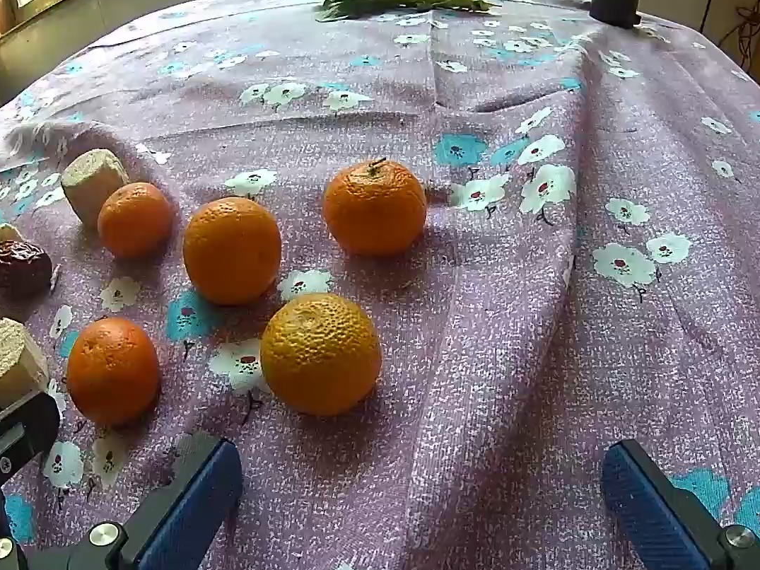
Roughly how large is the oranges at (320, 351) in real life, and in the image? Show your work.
True span ≈ 3.3 cm
Endpoints: (320, 293), (320, 416)
Span in the image = 416 − 293 = 123 px
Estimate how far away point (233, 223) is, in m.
0.127
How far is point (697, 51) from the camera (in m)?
0.359
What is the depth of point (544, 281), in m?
0.121
